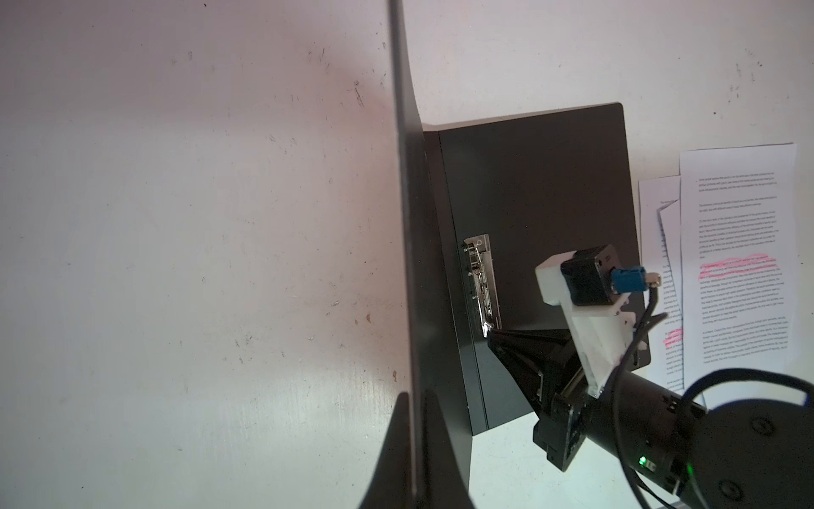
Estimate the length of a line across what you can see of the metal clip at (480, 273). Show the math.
Real size: about 9.5 cm
Edges: (475, 236), (488, 330)
Size in pixels = sqrt((488 - 475)^2 + (330 - 236)^2) = 95 px
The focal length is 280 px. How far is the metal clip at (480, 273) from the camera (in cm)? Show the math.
Depth = focal length * real size / size in pixels = 280 * 9.5 / 95 = 28.0 cm
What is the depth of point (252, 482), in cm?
26.3
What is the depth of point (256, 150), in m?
0.25
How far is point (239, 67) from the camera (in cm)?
24.1
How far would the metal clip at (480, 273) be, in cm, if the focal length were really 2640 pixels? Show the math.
Depth = focal length * real size / size in pixels = 2640 * 9.5 / 95 = 264.0 cm
